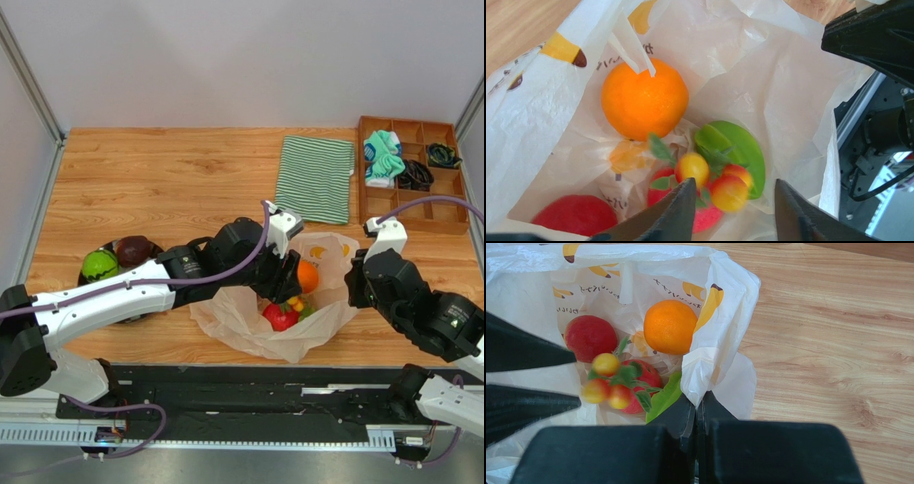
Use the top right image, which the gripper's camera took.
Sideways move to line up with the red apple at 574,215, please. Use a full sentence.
I need to move sideways to line up with the red apple at 574,215, and the move is 13.3 centimeters left.
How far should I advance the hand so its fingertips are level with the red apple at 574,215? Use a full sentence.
The approach depth from the fingertips to the red apple at 574,215 is about 2.4 centimeters.
